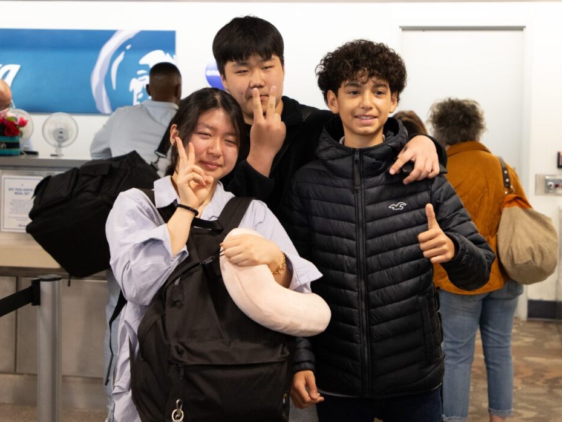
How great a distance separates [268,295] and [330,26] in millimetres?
5669

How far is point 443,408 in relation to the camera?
3786 mm

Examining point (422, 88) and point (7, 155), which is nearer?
point (7, 155)

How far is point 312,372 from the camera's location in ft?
6.07

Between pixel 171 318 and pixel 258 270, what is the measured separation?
203mm

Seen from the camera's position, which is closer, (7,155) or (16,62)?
(7,155)

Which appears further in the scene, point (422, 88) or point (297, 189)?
point (422, 88)

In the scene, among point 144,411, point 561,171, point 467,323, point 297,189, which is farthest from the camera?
point 561,171

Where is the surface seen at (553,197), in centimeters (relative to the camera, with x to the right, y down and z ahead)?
(250, -13, 694)

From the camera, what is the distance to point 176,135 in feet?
5.75

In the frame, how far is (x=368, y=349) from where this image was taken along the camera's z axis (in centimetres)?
190

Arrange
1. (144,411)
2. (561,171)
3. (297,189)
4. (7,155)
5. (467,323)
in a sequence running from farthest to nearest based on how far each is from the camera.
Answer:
(561,171), (7,155), (467,323), (297,189), (144,411)

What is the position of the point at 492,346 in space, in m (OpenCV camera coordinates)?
(1.06, 0.68, 3.79)

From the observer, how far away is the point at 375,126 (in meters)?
1.94

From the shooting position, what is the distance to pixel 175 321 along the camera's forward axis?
153 cm

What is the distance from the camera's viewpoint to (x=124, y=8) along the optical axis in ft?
23.4

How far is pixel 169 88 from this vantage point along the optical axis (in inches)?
164

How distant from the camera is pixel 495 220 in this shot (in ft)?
12.2

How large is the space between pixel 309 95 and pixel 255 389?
5620mm

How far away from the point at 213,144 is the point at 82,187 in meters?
1.81

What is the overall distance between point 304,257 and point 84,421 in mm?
2542

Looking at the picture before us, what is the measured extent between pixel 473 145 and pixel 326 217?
6.72 ft

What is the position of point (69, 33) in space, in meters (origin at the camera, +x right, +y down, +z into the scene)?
(-2.03, -1.70, 7.10)
